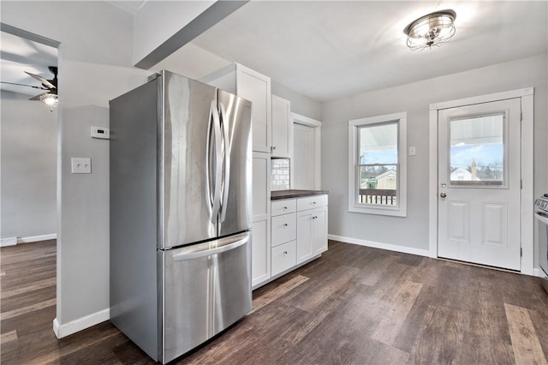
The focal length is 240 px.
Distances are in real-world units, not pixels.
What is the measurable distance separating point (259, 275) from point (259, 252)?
0.79ft

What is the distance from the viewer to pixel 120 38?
2.04 m

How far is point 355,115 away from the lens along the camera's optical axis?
164 inches

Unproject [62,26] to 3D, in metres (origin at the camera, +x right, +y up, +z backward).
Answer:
(-1.55, 1.14, -1.77)

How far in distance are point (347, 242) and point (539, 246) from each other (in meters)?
2.30

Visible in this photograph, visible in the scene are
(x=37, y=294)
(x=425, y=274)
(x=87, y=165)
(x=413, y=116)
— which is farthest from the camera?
(x=413, y=116)

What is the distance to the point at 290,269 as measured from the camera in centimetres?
292

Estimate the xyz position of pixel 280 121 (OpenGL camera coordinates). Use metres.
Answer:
(0.09, 0.81, -3.21)

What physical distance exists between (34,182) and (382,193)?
611 cm

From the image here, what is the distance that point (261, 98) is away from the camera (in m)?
2.51

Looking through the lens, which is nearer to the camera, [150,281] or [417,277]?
[150,281]

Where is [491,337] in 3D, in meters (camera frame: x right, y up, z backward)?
(1.57, -1.12, -1.75)

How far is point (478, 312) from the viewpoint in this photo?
208cm

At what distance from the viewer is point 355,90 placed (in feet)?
13.0

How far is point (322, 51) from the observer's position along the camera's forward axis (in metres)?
2.72

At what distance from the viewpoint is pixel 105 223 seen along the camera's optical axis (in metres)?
1.97

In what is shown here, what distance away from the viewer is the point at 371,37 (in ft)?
7.95

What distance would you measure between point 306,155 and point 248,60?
1.97 meters

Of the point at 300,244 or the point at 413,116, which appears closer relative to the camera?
the point at 300,244

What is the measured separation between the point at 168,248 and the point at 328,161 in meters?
3.53

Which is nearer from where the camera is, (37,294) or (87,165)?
(87,165)

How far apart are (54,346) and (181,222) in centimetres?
127

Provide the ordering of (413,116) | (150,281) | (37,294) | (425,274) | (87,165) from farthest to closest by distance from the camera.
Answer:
1. (413,116)
2. (425,274)
3. (37,294)
4. (87,165)
5. (150,281)
